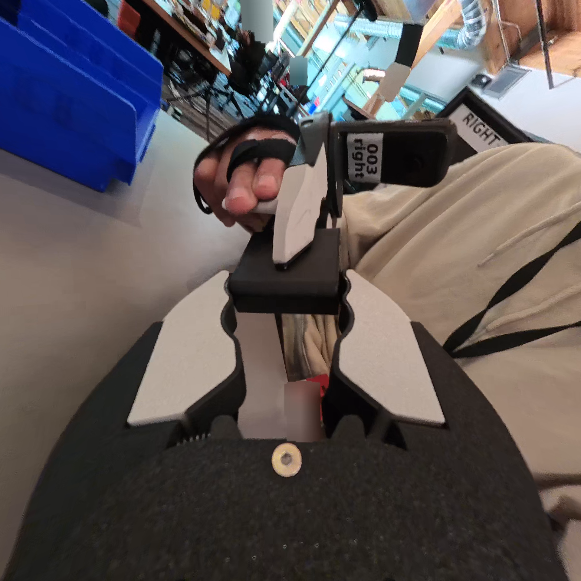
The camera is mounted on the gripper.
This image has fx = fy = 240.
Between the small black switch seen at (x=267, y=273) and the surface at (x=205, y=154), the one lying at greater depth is the surface at (x=205, y=154).
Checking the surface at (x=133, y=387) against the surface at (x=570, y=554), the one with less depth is the surface at (x=133, y=387).
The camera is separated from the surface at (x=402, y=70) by 75 in.
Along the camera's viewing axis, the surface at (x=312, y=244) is 5 in out.
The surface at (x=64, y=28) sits 12 in from the camera.
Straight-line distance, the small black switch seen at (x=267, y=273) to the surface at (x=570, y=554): 14 in.
